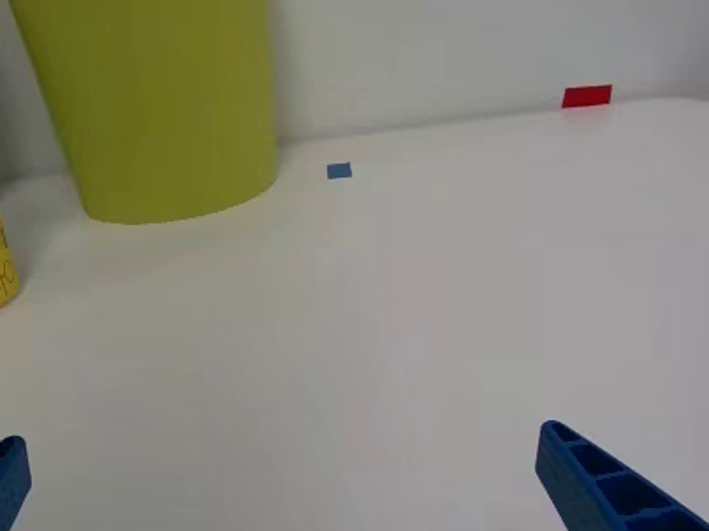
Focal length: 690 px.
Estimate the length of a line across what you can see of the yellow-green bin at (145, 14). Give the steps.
True size ≈ 16.6 cm
Edge pixels: (25, 43), (267, 27)
Size in pixels = √((267 - 25)² + (43 - 27)²) = 243 px
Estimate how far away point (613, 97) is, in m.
0.638
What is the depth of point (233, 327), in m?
0.337
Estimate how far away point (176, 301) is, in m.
0.371
